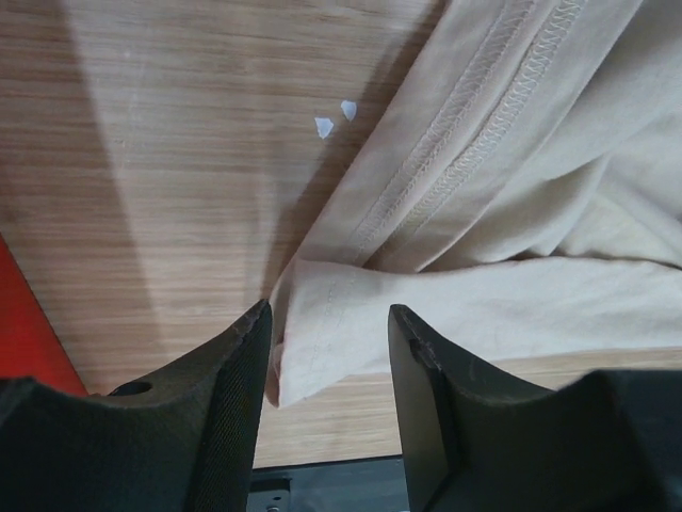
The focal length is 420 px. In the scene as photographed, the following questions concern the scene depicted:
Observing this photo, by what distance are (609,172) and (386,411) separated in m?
0.192

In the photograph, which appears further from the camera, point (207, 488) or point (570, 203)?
point (570, 203)

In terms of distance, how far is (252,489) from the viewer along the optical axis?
0.306 metres

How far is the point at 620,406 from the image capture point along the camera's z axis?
0.114 ft

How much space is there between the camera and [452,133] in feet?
0.463

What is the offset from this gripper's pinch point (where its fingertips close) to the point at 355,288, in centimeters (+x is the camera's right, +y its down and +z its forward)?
(0.9, -0.6, 2.3)

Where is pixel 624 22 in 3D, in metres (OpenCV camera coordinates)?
(0.087, -0.073, 0.128)

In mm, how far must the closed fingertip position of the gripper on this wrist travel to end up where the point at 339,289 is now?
23

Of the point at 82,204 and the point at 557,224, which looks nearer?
the point at 82,204

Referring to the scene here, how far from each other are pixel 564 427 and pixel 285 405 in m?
0.175

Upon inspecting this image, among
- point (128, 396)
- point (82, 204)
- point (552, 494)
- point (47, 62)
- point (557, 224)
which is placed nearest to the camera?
point (552, 494)

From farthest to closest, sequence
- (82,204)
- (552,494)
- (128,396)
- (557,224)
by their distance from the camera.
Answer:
(557,224)
(82,204)
(128,396)
(552,494)

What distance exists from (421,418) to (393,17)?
0.373ft

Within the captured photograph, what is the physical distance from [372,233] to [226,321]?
87 millimetres

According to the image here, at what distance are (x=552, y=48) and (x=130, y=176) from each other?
0.146m

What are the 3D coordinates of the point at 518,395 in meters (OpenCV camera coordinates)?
(0.028, 0.022, 0.067)

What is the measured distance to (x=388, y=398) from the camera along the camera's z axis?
0.267m

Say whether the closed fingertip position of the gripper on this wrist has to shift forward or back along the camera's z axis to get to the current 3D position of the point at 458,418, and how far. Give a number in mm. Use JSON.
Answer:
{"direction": "back", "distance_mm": 82}

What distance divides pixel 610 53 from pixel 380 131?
81 millimetres

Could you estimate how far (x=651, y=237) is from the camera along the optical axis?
197mm

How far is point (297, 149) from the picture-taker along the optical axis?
149mm

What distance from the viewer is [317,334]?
182 millimetres

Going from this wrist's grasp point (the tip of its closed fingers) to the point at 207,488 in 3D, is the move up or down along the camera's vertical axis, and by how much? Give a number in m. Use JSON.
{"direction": "down", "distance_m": 0.023}

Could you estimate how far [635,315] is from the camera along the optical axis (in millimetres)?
231

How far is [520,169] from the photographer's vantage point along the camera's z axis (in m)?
0.152

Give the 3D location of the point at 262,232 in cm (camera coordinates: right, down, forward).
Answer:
(-3.2, -1.1, 16.9)

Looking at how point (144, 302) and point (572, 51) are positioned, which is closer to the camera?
point (572, 51)
